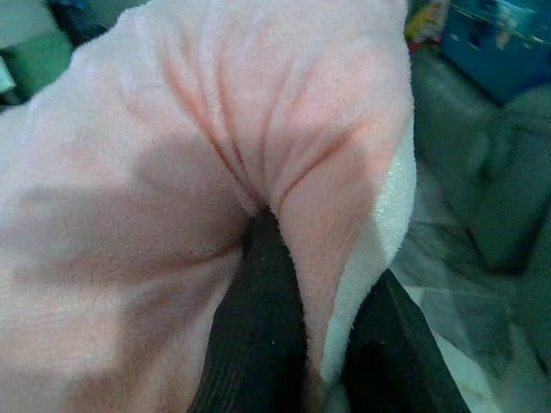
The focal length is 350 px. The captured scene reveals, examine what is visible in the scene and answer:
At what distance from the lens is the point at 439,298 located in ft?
3.305

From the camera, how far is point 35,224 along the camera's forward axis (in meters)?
0.083

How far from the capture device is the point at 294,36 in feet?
0.272

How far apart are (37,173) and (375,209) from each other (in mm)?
83

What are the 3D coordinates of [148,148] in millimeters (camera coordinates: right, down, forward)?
(-33, -14, 90)

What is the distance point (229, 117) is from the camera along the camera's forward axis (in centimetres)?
8.8

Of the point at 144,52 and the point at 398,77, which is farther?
the point at 144,52

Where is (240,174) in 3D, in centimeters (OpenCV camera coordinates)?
(-0.9, -0.7, 9.0)

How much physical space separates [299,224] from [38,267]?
0.061 metres

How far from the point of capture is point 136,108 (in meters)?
0.093

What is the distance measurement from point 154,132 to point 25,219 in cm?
3.7

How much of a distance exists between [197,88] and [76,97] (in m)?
0.036

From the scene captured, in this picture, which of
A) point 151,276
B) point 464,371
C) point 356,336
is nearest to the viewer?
point 356,336

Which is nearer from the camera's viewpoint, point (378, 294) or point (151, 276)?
point (378, 294)

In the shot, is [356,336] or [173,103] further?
[173,103]

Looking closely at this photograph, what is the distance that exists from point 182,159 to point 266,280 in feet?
0.143

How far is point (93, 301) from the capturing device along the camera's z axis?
0.256 ft

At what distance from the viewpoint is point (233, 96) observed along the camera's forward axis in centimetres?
8.8

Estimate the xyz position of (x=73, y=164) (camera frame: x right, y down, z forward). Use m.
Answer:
(-0.051, -0.010, 0.088)

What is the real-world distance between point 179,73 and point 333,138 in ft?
0.165

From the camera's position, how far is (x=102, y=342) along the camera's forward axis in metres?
0.074

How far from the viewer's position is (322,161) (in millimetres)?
70

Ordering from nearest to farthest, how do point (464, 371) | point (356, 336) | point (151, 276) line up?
1. point (356, 336)
2. point (151, 276)
3. point (464, 371)
